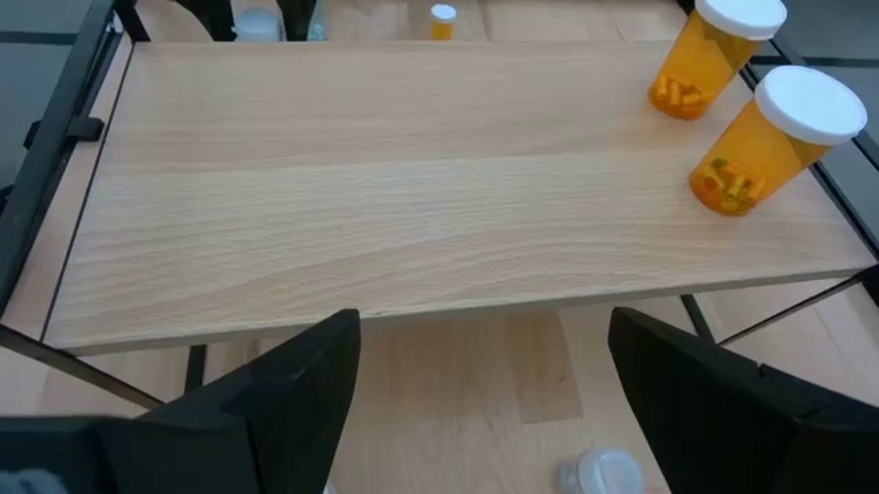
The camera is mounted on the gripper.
Q: Could you tell me the side and height adjustment to line the gripper up with the white cap at (806, 102)?
A: Right 14.8 centimeters and up 4.8 centimeters.
Q: I'd like the distance from the camera to the white cap at (806, 102).
A: 19.1 centimeters.
